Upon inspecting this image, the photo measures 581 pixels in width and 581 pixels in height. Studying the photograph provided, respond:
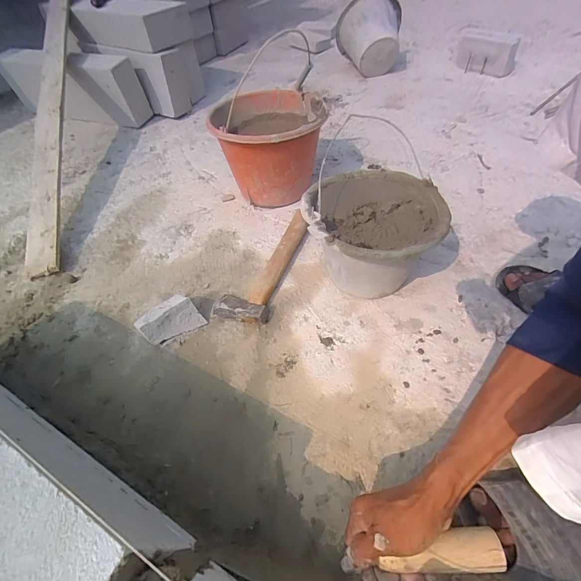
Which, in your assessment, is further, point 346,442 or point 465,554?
point 346,442

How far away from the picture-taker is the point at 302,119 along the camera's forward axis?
2.866 feet

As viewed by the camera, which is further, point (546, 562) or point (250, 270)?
point (250, 270)

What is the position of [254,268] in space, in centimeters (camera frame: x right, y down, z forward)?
(-8.1, -4.9, 73.4)

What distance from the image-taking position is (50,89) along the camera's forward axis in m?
1.049

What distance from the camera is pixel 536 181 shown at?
2.760ft

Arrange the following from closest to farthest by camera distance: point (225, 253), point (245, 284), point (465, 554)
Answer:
point (465, 554) → point (245, 284) → point (225, 253)

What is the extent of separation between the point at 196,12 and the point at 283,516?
195.6 cm

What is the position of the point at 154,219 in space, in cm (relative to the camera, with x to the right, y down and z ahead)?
(-37.4, -19.3, 89.7)

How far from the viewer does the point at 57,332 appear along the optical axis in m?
0.680

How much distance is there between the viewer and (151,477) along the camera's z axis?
47.5 centimetres

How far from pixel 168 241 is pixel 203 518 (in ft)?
1.999

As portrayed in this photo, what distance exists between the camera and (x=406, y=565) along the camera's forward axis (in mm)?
325

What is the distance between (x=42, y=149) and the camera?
0.947 meters

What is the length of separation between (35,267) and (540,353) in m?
0.984

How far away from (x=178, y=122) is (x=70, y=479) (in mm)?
1287

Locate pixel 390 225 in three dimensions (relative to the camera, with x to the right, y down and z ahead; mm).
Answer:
(177, -115, 579)

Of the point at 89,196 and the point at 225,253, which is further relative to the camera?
the point at 89,196

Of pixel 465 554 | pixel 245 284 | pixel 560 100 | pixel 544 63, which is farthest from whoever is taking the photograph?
pixel 544 63

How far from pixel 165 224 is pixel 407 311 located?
647 mm

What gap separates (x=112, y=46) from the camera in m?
1.272

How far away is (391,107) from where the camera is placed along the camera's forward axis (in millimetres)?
1142

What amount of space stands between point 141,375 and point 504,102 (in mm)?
1366
